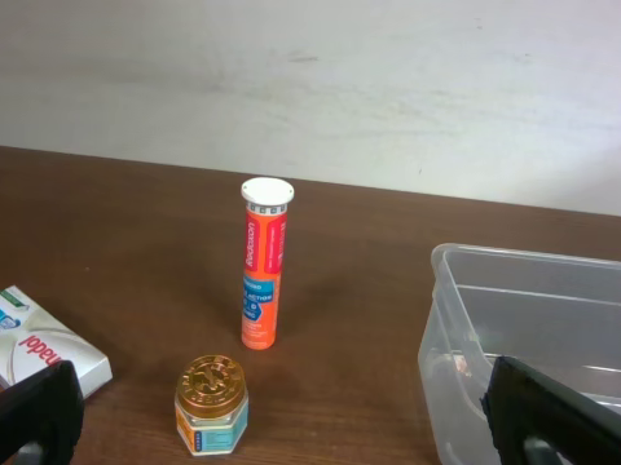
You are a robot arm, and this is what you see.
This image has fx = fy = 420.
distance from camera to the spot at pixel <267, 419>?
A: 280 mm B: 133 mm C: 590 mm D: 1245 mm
A
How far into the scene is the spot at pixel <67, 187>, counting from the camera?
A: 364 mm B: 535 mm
B
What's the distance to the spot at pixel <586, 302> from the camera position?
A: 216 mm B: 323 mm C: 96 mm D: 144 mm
B
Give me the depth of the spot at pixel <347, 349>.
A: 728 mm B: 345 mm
B
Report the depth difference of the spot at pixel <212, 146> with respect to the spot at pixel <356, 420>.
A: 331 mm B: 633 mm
A
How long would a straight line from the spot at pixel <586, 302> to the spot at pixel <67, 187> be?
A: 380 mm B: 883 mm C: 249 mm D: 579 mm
D
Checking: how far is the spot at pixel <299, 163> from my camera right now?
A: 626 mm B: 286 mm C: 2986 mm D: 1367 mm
A
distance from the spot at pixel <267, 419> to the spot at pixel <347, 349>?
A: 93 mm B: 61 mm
A
